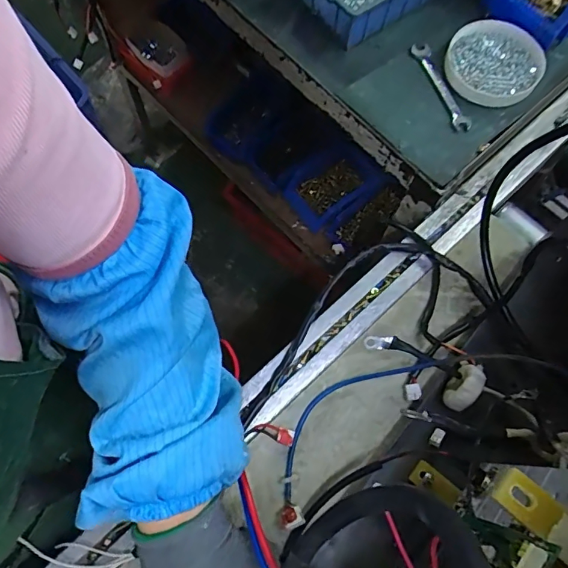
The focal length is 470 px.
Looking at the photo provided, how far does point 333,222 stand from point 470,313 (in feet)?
1.542

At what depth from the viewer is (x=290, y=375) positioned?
1.482 feet

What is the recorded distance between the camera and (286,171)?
0.935m

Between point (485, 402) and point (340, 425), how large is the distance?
0.423 feet

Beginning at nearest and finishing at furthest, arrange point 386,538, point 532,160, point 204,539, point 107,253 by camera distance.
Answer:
point 107,253 < point 204,539 < point 386,538 < point 532,160

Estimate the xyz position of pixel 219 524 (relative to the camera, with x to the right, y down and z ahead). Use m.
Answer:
(-0.043, 0.163, 0.320)

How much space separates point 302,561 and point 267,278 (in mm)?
975

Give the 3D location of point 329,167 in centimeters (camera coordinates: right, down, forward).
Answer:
(9.0, -23.1, 93.7)

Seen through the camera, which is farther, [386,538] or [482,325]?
[482,325]

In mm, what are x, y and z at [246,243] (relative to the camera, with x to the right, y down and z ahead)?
(-95, -102, 1212)

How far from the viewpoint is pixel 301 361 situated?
46.7 centimetres

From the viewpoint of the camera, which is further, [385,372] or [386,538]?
[385,372]

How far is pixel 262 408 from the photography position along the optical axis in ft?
1.437

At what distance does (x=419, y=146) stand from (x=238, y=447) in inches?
14.88

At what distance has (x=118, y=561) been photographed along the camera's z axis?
387 mm

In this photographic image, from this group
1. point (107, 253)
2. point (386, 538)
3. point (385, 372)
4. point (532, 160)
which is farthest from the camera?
point (532, 160)

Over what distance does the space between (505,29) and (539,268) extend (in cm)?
29.5

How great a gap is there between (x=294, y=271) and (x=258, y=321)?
186 mm

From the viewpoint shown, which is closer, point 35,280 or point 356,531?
point 35,280

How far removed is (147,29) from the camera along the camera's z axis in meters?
1.041

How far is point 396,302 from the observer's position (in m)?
0.484

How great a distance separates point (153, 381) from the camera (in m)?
0.294

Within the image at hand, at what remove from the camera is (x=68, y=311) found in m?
0.300
